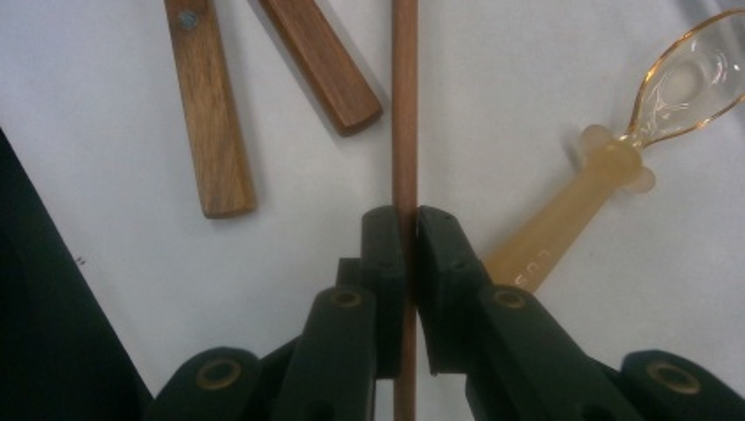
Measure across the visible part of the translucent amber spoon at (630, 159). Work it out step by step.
Actual span: about 2.3 cm
Opposite edges: (600, 127), (652, 181)
Apparent span = sqrt((652 - 600)^2 + (181 - 127)^2) = 75 px
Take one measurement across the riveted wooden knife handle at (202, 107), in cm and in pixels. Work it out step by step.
Actual span: about 1.5 cm
Opposite edges: (185, 111), (233, 101)
Apparent span = sqrt((233 - 185)^2 + (111 - 101)^2) = 49 px
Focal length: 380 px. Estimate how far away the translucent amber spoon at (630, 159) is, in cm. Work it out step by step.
Depth = focal length * actual span / apparent span = 380 * 2.3 / 75 = 11.7 cm
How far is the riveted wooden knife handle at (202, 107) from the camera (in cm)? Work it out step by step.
Depth = focal length * actual span / apparent span = 380 * 1.5 / 49 = 11.6 cm
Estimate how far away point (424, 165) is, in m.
0.128
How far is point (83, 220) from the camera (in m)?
0.129
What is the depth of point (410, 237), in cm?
9.9
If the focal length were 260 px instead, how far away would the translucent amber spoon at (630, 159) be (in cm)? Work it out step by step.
Depth = focal length * actual span / apparent span = 260 * 2.3 / 75 = 8.0 cm
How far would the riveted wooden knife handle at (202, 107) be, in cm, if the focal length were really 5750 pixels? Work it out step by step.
Depth = focal length * actual span / apparent span = 5750 * 1.5 / 49 = 176.0 cm
